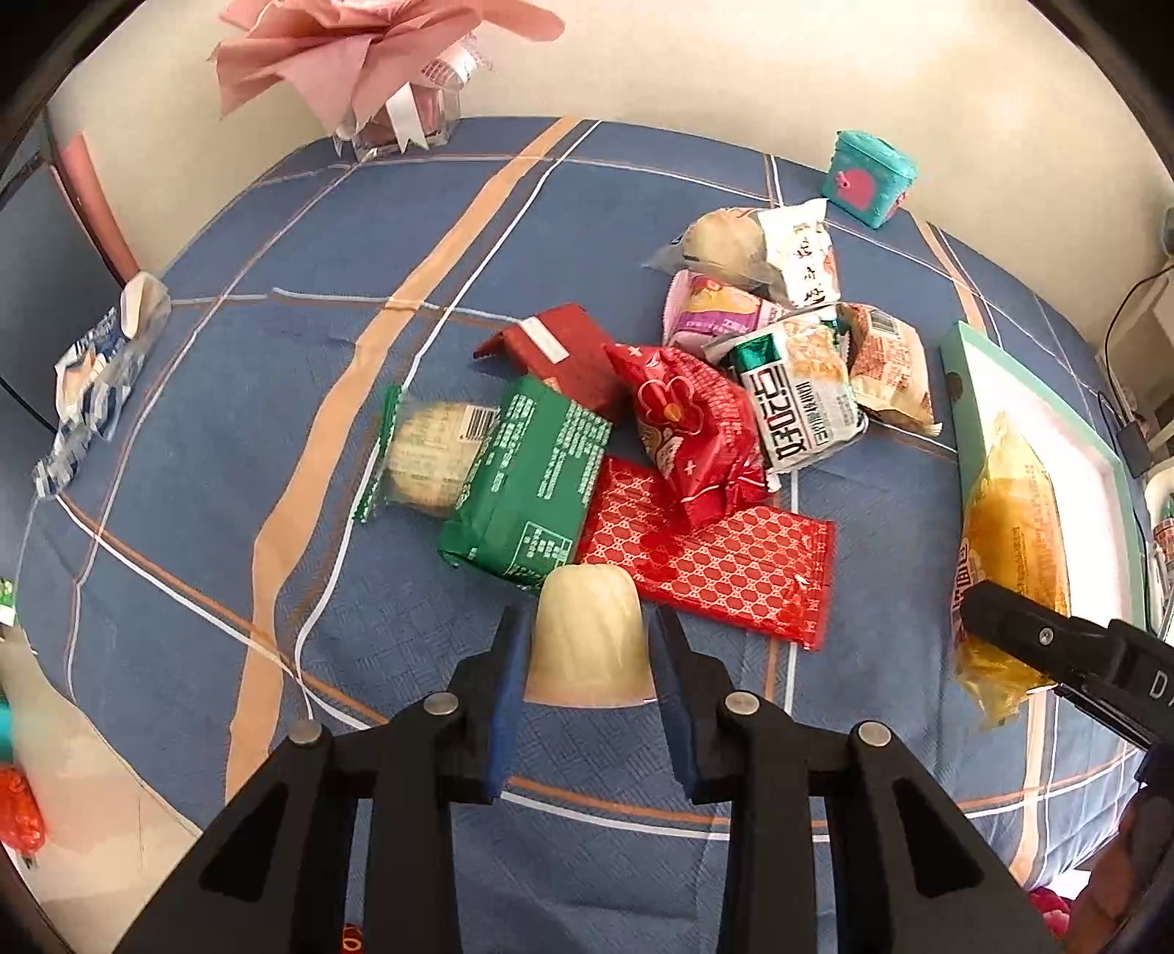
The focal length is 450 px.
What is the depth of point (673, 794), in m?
0.14
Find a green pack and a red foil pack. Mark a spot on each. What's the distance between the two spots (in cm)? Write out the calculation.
Green pack: at (515, 525), depth: about 14.9 cm
Red foil pack: at (698, 432), depth: about 15.8 cm
Offset across the image: about 7.2 cm
Depth offset = 15.8 - 14.9 = 0.9 cm
Distance = sqrt(offset across the image^2 + depth offset^2) = sqrt(7.2^2 + 0.9^2) = 7.3 cm
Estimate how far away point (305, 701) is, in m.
0.15
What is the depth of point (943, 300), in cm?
27.4
